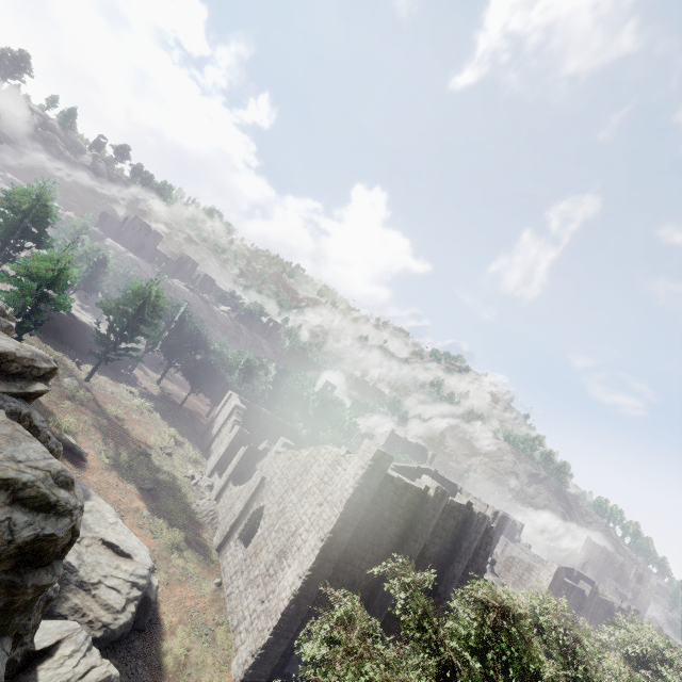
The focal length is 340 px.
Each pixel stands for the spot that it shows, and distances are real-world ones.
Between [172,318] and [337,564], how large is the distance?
40.5 meters

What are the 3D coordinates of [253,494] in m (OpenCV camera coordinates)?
(-6.38, 11.17, 24.73)

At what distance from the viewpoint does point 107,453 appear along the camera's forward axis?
24984mm

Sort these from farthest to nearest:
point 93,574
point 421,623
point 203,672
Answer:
1. point 203,672
2. point 93,574
3. point 421,623

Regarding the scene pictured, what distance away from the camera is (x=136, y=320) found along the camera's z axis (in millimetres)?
30828

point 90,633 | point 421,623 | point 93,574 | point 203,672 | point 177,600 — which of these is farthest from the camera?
point 177,600

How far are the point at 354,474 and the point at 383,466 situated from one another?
1544 millimetres

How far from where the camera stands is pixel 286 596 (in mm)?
16609

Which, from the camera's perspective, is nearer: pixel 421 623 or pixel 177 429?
pixel 421 623

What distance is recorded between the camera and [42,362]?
8883 mm

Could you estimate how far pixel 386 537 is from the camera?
18750 millimetres

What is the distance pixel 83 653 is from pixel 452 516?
17.9m

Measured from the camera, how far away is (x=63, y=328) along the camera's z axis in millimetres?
35938

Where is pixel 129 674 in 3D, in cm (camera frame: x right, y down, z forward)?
(-821, 1293, 1324)

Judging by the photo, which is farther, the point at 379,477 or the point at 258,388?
the point at 258,388

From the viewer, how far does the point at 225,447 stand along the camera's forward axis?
111 ft

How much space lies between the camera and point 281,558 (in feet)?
61.8

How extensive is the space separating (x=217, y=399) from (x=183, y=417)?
18.9 ft

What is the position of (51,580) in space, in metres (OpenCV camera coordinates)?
(-4.98, 4.12, 5.87)

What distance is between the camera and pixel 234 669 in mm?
16406

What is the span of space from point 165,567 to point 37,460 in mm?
17941

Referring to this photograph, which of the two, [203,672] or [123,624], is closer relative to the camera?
[123,624]

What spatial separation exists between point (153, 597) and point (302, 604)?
6811 mm
